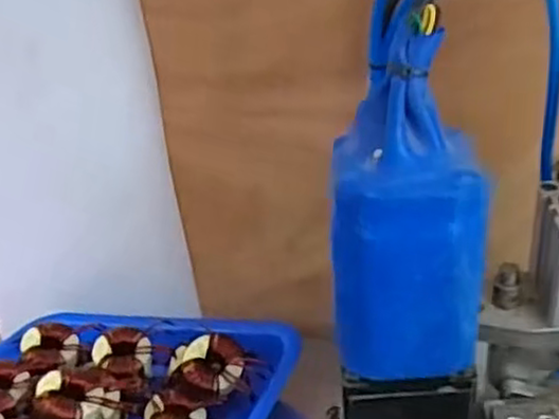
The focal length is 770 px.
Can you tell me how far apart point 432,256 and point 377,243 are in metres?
0.023

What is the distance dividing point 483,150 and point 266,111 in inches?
5.59

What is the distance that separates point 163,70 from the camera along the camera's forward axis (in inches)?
19.46

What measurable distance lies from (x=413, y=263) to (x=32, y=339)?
0.357 metres

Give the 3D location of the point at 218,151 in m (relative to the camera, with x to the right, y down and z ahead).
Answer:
(-0.040, -0.039, 0.520)

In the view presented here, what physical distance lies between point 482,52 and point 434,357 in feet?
0.745

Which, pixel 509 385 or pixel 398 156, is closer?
pixel 398 156

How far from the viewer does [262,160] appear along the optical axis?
1.696ft

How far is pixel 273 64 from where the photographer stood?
472mm

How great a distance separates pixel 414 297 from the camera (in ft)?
0.989

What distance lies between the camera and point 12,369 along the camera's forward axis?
0.535 meters

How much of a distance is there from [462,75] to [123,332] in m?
0.290

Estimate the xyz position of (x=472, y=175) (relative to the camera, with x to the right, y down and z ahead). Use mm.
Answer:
(73, -13, 286)

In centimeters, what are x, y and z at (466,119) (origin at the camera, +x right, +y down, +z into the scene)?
(11.8, -5.7, 47.6)

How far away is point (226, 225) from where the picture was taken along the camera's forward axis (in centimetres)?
54.8

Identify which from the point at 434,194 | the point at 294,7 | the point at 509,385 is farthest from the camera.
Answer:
the point at 294,7

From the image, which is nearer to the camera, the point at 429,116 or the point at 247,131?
the point at 429,116

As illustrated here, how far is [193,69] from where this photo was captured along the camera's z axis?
48.8 centimetres

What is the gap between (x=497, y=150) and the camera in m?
0.484

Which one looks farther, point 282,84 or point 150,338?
point 150,338

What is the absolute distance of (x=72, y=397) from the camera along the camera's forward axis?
468mm

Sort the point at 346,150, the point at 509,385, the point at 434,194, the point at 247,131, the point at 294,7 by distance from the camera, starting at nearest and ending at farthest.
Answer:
the point at 434,194
the point at 346,150
the point at 509,385
the point at 294,7
the point at 247,131

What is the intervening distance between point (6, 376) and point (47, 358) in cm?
2.9
